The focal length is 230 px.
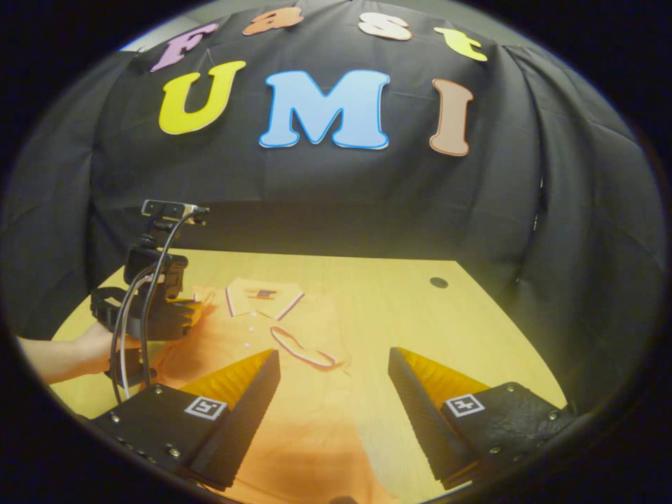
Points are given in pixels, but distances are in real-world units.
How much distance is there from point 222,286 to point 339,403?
1.290 feet

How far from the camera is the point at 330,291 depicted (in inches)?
20.12

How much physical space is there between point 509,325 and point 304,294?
505 mm

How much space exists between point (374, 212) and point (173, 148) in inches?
26.78

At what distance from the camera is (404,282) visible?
564 mm

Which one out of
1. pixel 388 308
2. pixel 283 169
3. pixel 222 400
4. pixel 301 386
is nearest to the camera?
pixel 222 400

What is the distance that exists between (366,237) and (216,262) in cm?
45.3

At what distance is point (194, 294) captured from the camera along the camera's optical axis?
40.6 centimetres

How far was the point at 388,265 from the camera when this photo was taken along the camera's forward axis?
646 mm

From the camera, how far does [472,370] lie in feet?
0.952

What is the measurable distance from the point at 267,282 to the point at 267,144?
0.417 meters

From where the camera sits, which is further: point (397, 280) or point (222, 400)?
point (397, 280)

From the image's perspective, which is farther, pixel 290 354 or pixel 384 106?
pixel 384 106

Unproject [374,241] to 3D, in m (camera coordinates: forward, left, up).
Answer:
(0.669, -0.118, 0.035)

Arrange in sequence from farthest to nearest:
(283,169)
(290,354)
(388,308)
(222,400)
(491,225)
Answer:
(491,225) > (283,169) > (388,308) > (290,354) > (222,400)

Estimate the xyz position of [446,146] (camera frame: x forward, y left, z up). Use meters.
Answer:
(0.526, -0.323, 0.352)

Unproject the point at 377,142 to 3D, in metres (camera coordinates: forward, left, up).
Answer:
(0.529, -0.113, 0.337)

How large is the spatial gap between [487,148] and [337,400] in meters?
0.831

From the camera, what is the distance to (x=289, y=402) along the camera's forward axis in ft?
0.792

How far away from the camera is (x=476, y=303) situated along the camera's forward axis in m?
0.477

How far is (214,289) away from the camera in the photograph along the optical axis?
1.509 feet

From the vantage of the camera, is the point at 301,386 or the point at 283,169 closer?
the point at 301,386

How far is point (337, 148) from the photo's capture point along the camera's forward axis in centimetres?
53.6
